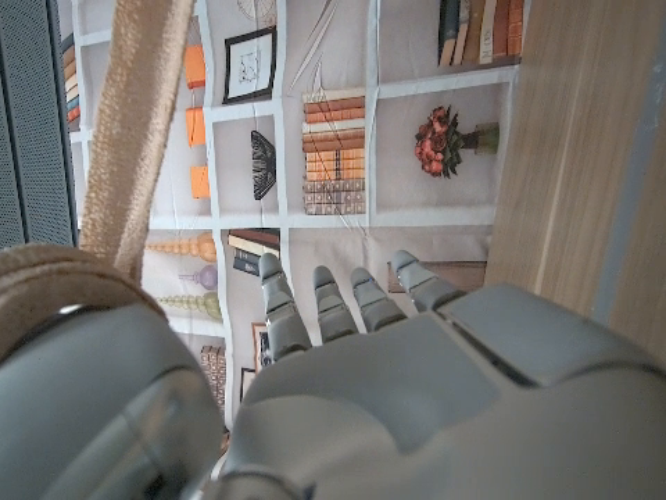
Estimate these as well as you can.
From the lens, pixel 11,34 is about 0.98 m away.
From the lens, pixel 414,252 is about 0.54 m away.
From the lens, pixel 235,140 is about 0.56 m away.
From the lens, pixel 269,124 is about 0.54 m away.
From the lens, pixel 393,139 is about 0.52 m away.
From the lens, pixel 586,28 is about 0.32 m away.
